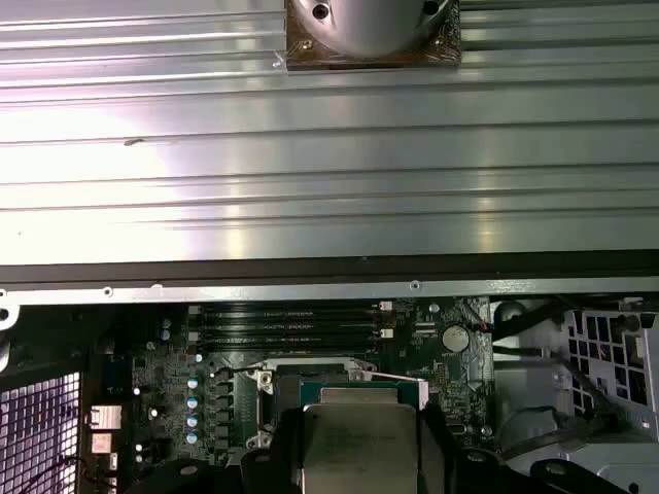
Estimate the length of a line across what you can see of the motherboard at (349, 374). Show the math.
Actual span ≈ 28.0 cm
Edges: (133, 393), (492, 362)
Span in the image = √((492 − 133)² + (393 − 362)²) = 360 px
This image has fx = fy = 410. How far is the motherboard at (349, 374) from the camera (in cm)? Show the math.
Distance from the camera = focal length × actual span ÷ span in the image = 410 × 28.0 ÷ 360 = 31.9 cm
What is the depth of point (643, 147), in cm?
35.7
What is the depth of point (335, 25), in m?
0.345
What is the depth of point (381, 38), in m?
0.346
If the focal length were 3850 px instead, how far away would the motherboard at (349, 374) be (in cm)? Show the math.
Distance from the camera = focal length × actual span ÷ span in the image = 3850 × 28.0 ÷ 360 = 299.4 cm
